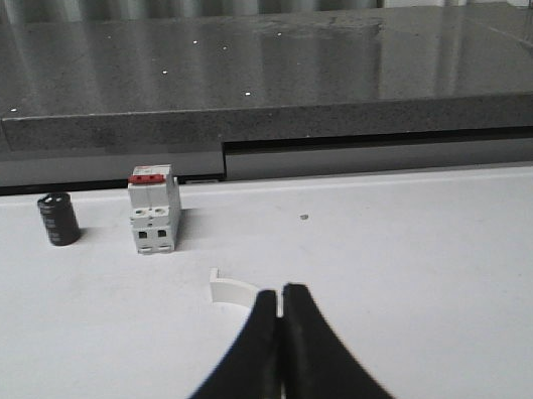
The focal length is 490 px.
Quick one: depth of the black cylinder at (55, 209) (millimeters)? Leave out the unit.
461
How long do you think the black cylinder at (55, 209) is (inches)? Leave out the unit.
2.0
